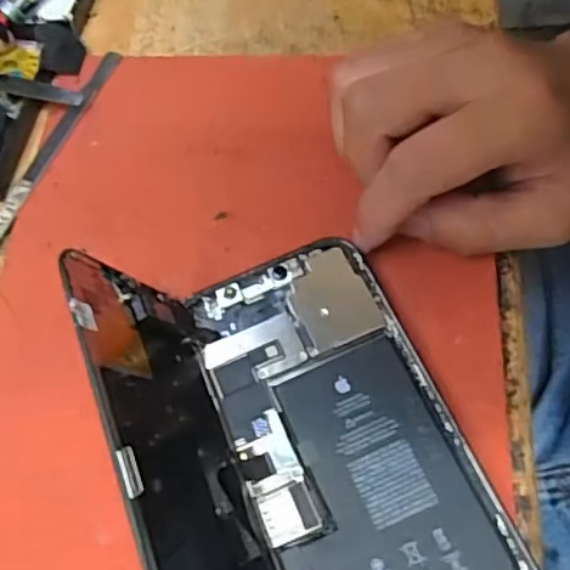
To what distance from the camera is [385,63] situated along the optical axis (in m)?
0.26

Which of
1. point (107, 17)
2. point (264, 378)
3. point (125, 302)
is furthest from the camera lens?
point (107, 17)

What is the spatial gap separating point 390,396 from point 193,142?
147 mm

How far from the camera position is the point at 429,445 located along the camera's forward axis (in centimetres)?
24.3

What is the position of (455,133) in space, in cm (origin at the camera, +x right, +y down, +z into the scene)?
(5.9, -5.3, 24.3)

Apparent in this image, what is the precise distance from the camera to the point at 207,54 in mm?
343

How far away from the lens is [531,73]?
24.6 cm

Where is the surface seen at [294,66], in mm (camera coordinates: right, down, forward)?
(4, -105, 329)

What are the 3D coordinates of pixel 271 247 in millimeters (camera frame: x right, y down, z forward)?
(-6, -16, 288)

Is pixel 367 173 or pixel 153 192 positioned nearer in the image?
pixel 367 173

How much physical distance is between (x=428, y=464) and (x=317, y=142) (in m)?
0.15

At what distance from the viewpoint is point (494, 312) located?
0.894 feet

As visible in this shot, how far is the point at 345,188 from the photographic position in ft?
0.99

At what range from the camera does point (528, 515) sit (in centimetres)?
24.3

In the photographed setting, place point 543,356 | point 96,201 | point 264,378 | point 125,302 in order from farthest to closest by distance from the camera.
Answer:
point 543,356, point 96,201, point 264,378, point 125,302

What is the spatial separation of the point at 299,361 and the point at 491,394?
71 mm

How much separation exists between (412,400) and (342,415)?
0.083 ft

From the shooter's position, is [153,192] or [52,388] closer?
[52,388]

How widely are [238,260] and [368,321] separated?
6.0 centimetres

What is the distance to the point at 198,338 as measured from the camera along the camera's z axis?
26.8 cm

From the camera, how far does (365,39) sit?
340mm

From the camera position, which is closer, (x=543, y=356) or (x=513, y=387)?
(x=513, y=387)

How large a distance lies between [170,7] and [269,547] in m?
0.27
